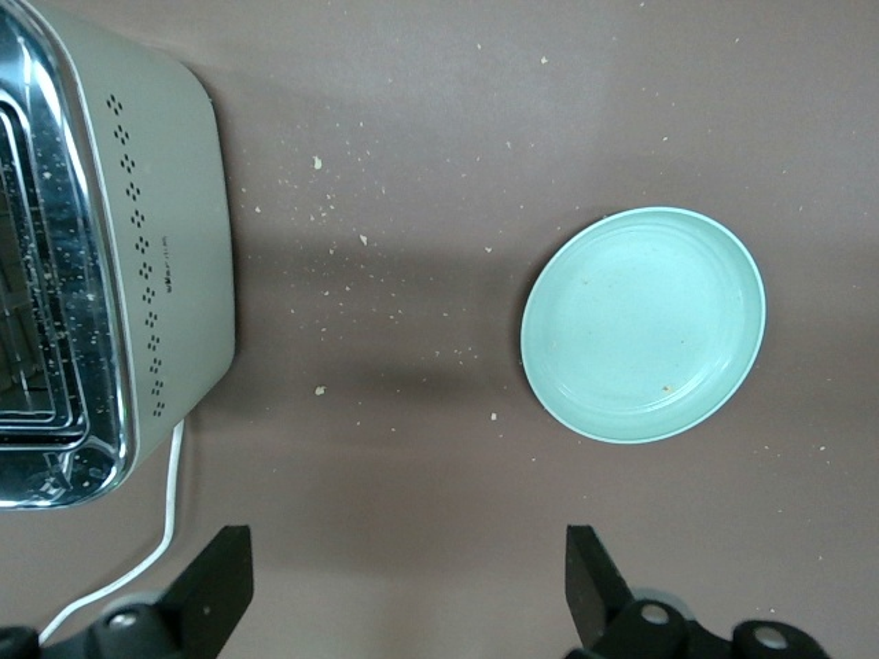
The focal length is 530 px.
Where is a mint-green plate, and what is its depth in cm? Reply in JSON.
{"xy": [646, 319], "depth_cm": 44.1}
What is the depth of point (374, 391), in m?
0.46
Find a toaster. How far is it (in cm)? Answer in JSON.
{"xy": [117, 316], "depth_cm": 25.1}
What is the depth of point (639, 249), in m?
0.42
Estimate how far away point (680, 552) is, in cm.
52.5
